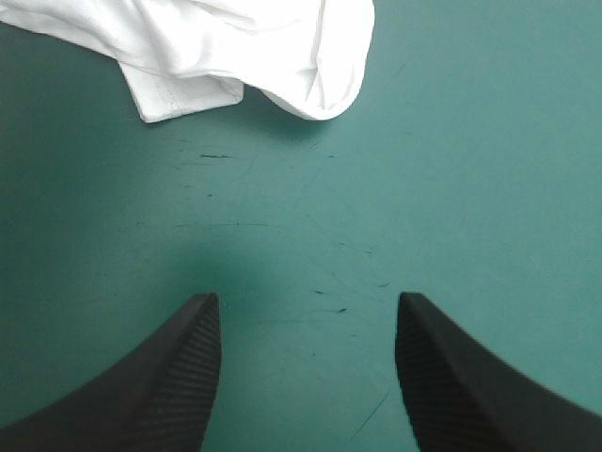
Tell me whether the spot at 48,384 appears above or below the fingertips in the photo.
Below.
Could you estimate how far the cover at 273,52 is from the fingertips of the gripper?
23.2 centimetres.
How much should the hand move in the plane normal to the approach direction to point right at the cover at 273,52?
Left by 2.0 centimetres, up by 5.8 centimetres.
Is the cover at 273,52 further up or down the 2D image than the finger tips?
Up.
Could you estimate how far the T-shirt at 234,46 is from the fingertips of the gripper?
23.3 centimetres.
